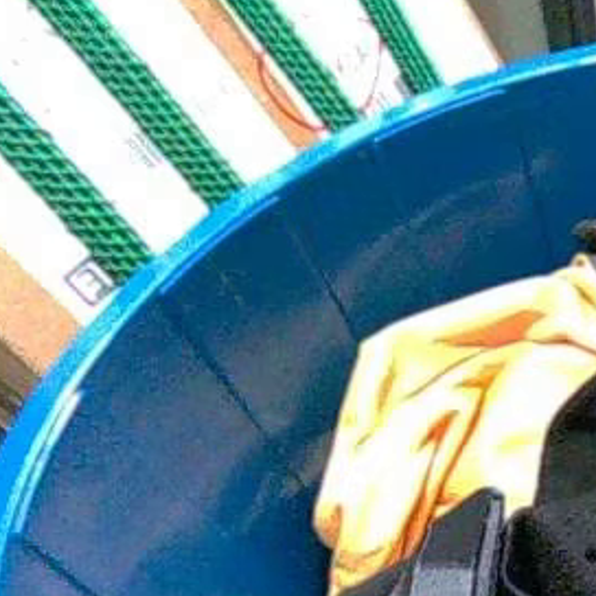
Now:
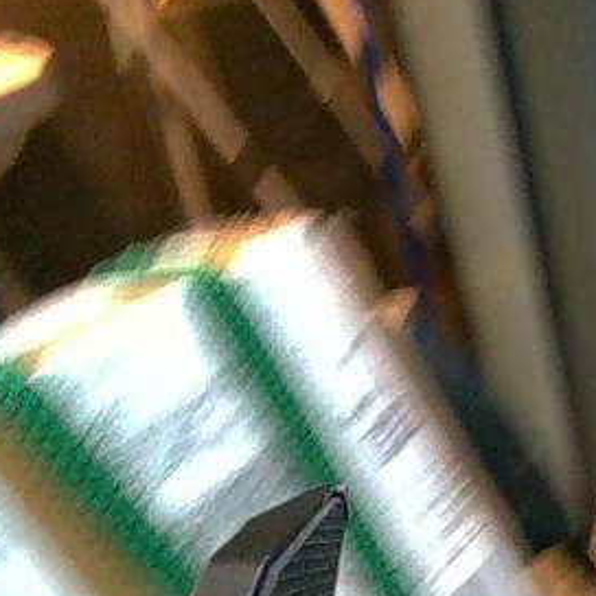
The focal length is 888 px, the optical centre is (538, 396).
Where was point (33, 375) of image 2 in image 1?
out of view
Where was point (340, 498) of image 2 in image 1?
on the gripper
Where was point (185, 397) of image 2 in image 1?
out of view
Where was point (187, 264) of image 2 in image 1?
out of view
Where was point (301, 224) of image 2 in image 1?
out of view
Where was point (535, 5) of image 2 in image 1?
out of view
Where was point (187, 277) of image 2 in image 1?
out of view
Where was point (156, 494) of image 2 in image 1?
out of view
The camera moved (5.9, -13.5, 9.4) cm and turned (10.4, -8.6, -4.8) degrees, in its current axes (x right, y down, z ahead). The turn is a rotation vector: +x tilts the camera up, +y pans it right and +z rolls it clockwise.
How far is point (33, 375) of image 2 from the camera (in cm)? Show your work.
Match in image 1: out of view, so can't triangulate
Estimated depth: about 23.5 cm
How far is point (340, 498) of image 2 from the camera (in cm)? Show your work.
Match in image 1: it moves with the camera, so can't triangulate
Estimated depth: about 10.6 cm
